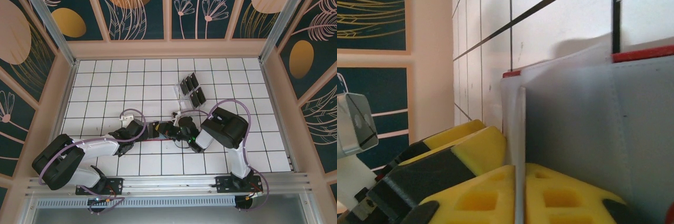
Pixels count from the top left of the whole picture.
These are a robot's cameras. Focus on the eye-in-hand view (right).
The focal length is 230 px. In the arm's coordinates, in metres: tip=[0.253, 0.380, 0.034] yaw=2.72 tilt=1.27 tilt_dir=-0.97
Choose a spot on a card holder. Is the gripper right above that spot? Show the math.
Card holder: pixel (656, 106)
Spot straight below the gripper: (557, 171)
Error right in the picture ≈ 0.045 m
Error up in the picture ≈ 0.028 m
Picture right, in the arm's axes = (cos(yaw), sin(yaw)) = (cos(2.72), sin(2.72)) = (-0.912, 0.409)
Picture up, in the arm's axes = (-sin(yaw), cos(yaw)) = (-0.409, -0.912)
Move = error right × picture right + error up × picture up = 0.045 × (-0.912, 0.409) + 0.028 × (-0.409, -0.912) = (-0.052, -0.007) m
Target = tip + move = (0.253, 0.380) + (-0.052, -0.007) = (0.201, 0.373) m
Length of the move = √((-0.052)² + (-0.007)²) = 0.052 m
Lined up (within 0.02 m)? 0.052 ≥ 0.02, so no
